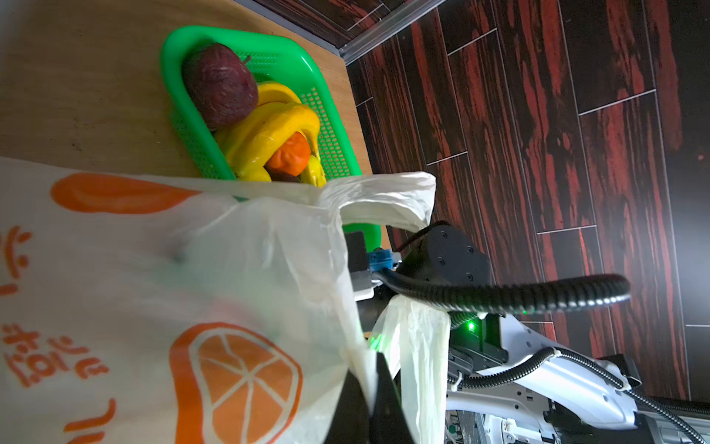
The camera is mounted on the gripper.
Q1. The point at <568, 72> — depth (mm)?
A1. The depth is 513 millimetres.

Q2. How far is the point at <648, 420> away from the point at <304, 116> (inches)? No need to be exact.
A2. Close to 21 inches.

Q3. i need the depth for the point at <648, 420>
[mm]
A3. 271 millimetres, roughly.

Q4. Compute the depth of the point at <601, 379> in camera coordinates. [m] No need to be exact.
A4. 0.27 metres from the camera.

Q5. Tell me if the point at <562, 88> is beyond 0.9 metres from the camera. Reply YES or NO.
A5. NO

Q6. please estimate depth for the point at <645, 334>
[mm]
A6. That's 548 millimetres.

